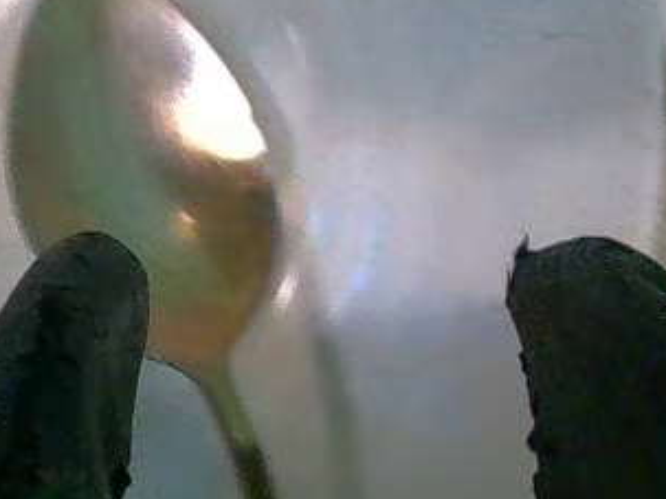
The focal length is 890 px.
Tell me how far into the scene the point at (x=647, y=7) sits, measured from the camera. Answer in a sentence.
The point at (x=647, y=7) sits 12.7 cm from the camera.
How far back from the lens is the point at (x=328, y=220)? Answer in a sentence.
The camera sees the point at (x=328, y=220) at a depth of 14.8 cm.
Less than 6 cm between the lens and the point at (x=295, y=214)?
nope
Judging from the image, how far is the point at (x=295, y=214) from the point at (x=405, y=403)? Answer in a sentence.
The Euclidean distance from the point at (x=295, y=214) to the point at (x=405, y=403) measures 3.5 cm.
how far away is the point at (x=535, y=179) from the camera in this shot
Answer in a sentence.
The point at (x=535, y=179) lies at roughly 13.9 cm from the camera.
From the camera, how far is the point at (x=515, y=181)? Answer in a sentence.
The distance between the lens and the point at (x=515, y=181) is 14.1 cm.
